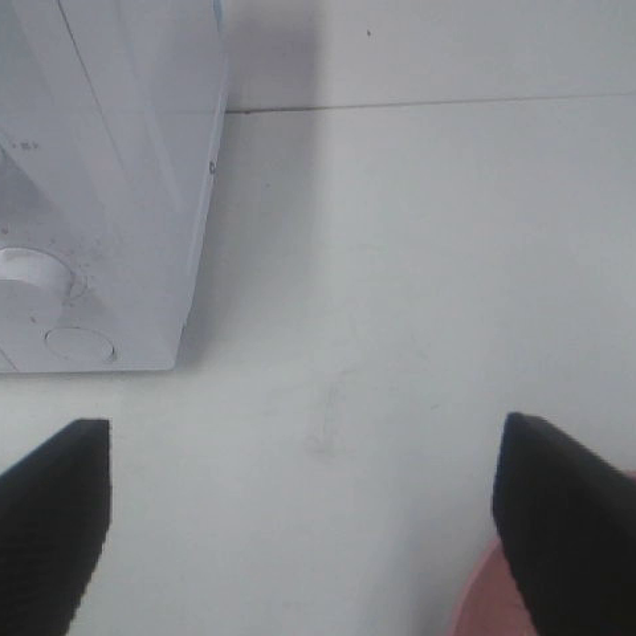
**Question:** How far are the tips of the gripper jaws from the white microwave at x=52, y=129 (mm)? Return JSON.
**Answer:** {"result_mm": 176}

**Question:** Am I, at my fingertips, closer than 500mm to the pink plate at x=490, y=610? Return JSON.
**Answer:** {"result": true}

